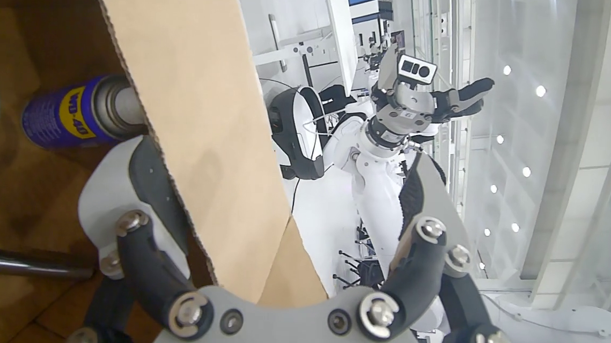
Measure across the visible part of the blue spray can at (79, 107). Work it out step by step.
True size ≈ 4.0 cm
Endpoints: (72, 86), (91, 145)
Size in pixels = sqrt((91 - 72)^2 + (145 - 86)^2) = 62 px
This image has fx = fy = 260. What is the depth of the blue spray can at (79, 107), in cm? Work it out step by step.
Distance from the camera = focal length * true size / size in pixels = 260 * 4.0 / 62 = 16.8 cm
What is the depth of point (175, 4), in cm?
12.5
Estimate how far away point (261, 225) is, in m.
0.193
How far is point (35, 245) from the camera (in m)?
0.182
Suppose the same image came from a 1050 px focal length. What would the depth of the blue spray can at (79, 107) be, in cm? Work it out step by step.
Distance from the camera = focal length * true size / size in pixels = 1050 * 4.0 / 62 = 67.7 cm
